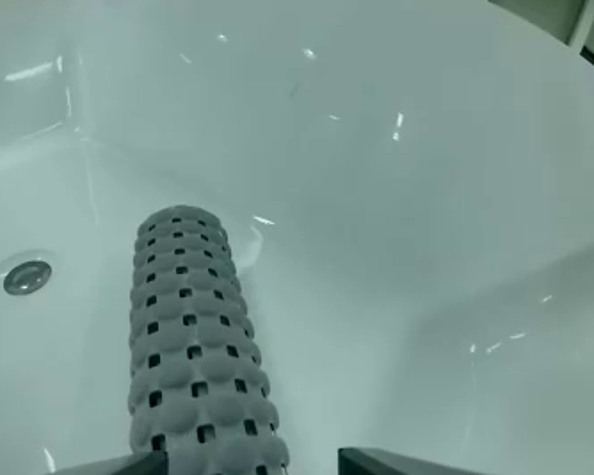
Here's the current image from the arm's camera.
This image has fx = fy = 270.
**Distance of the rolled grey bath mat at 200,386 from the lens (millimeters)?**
Looks like 133 mm.

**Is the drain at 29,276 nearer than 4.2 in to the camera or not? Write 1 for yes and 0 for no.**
0

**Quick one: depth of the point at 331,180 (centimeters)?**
Somewhere near 42.4 cm.

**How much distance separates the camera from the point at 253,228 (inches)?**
I'd estimate 18.2 in.

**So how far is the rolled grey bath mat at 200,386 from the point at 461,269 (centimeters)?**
My estimate is 37.2 cm.

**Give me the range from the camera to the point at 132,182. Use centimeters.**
Roughly 50.0 cm from the viewpoint.

